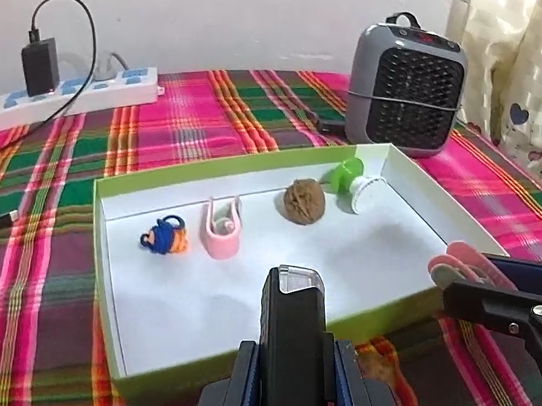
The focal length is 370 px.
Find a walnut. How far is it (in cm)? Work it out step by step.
Pixel: (304, 203)
Opposite edges: (299, 179), (304, 225)
Size in pixels = √((304 - 299)² + (225 - 179)²) = 46 px
True size ≈ 3.1 cm
Distance = focal length · true size / size in pixels = 370 · 3.1 / 46 = 24.9 cm
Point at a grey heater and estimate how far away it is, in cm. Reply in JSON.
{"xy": [405, 92], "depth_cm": 30.3}
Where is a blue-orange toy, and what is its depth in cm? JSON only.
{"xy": [165, 238], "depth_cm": 20.9}
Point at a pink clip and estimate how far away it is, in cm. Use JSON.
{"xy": [222, 229], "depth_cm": 22.7}
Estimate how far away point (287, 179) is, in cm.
27.8
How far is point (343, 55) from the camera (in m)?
0.601
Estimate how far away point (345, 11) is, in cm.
53.9
